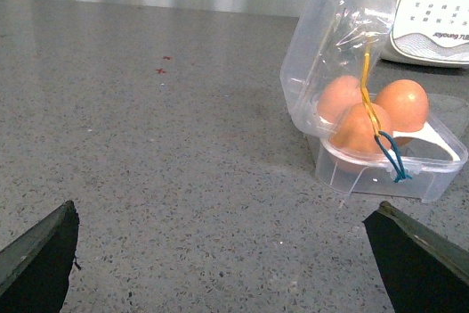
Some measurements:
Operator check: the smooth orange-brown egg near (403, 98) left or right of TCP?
Right.
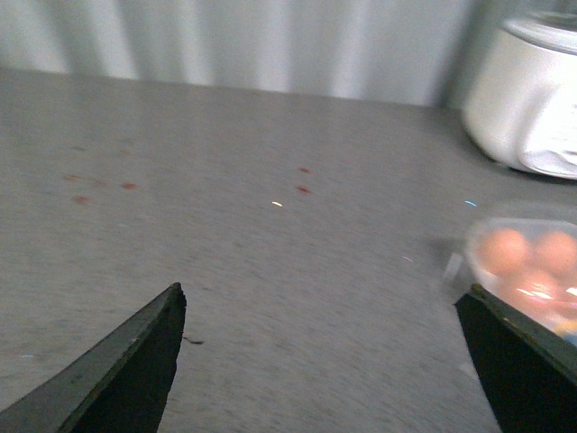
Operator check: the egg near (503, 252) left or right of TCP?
Right.
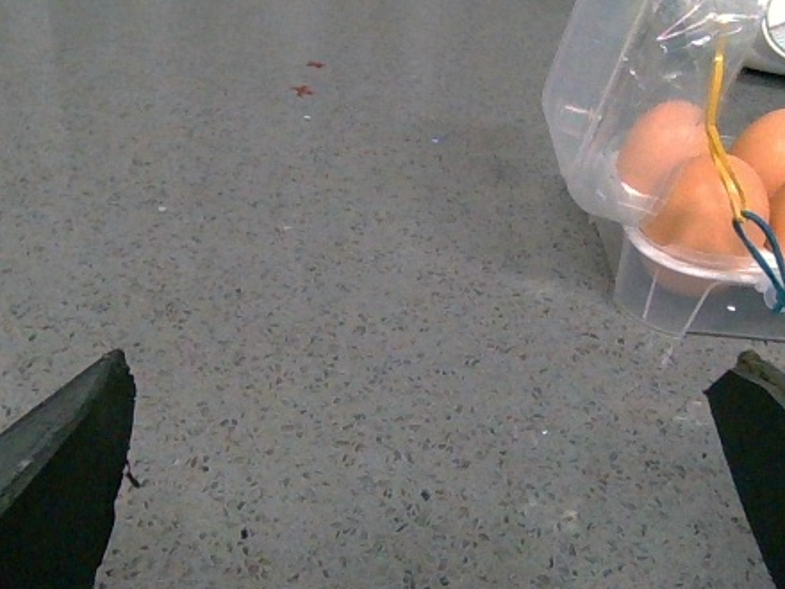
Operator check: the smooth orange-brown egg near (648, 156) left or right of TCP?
Right.
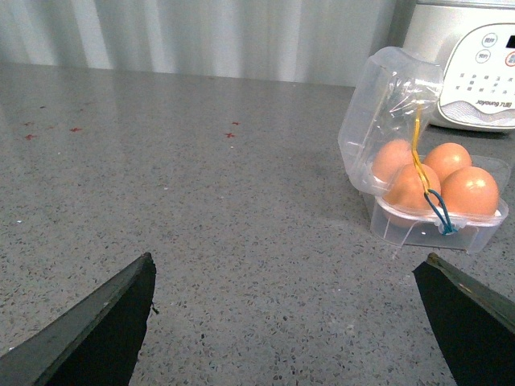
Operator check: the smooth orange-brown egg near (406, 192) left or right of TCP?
Right.
